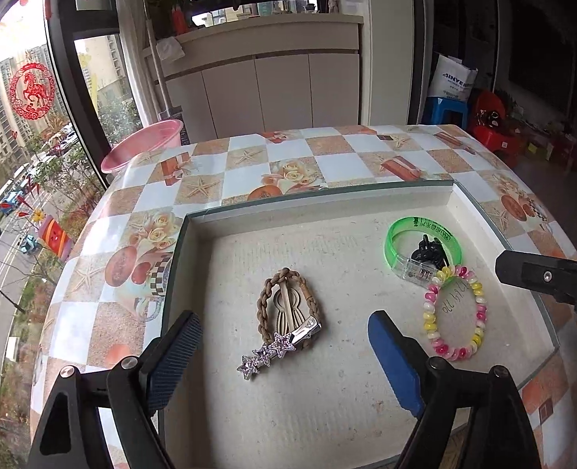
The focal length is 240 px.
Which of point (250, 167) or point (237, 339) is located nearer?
point (237, 339)

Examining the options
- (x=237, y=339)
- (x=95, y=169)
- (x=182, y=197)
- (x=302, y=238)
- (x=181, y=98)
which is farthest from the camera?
(x=181, y=98)

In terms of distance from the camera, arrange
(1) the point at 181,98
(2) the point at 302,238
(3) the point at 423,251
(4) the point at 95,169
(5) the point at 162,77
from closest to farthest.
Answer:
(3) the point at 423,251 → (2) the point at 302,238 → (4) the point at 95,169 → (5) the point at 162,77 → (1) the point at 181,98

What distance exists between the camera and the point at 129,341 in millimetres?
156

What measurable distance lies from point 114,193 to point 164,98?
41.32 inches

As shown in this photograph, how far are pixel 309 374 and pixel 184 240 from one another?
0.15 m

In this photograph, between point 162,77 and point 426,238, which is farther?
point 162,77

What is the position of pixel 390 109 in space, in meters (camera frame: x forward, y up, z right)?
(1.181, 0.727, 0.586)

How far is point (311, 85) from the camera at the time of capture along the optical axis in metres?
1.18

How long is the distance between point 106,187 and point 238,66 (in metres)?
0.91

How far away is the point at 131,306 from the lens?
0.585ft

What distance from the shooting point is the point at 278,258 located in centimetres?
20.9

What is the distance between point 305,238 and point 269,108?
1.27m

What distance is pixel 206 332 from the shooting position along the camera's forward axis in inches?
6.51

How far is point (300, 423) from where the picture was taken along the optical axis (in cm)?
11.6

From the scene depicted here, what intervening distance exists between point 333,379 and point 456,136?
506mm

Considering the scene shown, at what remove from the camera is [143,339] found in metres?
0.16

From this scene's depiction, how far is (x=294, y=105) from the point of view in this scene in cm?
126.1

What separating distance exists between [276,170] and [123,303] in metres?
0.24

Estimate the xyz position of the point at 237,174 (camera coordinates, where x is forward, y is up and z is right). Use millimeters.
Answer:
(316, 81, -68)

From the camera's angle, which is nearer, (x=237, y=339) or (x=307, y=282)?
(x=237, y=339)

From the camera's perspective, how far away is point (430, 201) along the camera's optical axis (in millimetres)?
237

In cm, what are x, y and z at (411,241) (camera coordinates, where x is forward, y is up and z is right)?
(20.9, -0.6, 11.7)
